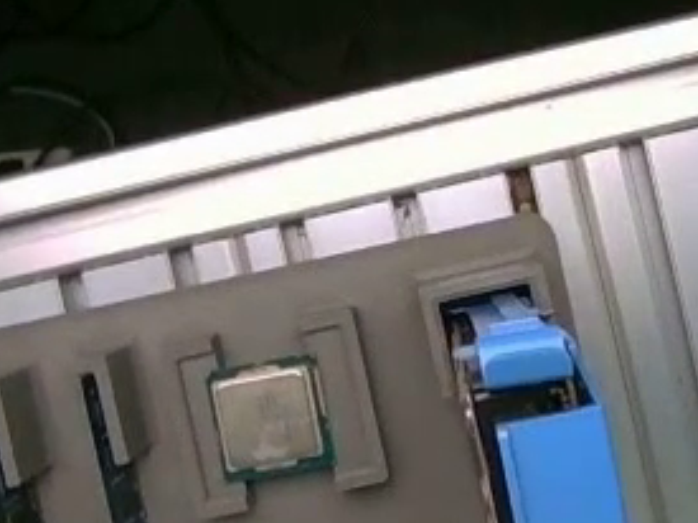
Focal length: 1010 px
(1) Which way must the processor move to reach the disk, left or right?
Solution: right
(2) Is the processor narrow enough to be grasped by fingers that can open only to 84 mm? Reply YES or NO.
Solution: YES
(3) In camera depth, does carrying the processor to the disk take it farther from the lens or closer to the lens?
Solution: closer
